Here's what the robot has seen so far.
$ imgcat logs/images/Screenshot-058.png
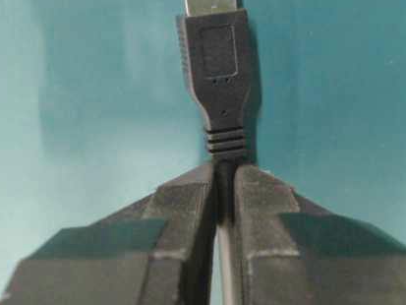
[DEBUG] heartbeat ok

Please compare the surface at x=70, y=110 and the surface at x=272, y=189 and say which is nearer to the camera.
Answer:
The surface at x=272, y=189
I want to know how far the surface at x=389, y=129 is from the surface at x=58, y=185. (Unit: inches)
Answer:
~3.4 inches
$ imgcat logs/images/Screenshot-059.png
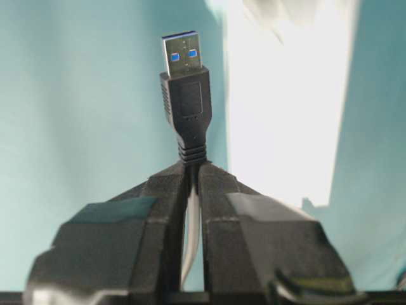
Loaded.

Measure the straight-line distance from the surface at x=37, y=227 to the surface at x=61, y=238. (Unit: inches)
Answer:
~9.6 inches
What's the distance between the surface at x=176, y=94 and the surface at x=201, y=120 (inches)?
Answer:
~0.5 inches
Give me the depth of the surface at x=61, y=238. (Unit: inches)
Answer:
~2.9 inches
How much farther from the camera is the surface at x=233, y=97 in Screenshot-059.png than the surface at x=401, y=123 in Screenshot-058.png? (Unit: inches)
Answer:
3.3 inches
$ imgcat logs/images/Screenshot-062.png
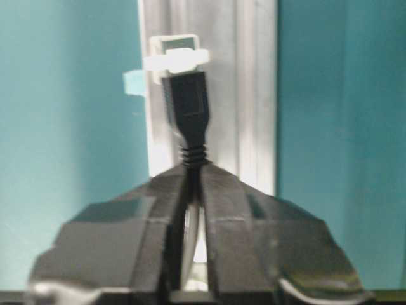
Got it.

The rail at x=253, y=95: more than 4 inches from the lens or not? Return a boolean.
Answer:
True
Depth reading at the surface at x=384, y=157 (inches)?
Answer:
~8.9 inches
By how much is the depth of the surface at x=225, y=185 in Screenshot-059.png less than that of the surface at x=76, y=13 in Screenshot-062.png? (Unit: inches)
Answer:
3.1 inches
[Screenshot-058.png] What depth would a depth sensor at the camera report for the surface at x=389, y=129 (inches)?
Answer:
~6.2 inches
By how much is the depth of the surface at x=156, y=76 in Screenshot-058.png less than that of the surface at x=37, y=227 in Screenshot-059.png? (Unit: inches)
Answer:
5.6 inches
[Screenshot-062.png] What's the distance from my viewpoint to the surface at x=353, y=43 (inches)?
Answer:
~8.2 inches
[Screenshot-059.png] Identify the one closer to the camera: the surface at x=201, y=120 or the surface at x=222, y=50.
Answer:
The surface at x=201, y=120
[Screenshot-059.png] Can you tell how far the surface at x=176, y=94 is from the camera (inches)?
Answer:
~5.9 inches
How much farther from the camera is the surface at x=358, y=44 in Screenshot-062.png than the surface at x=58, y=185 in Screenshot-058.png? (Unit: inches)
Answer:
1.7 inches
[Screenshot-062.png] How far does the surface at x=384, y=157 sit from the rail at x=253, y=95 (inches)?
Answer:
~3.6 inches
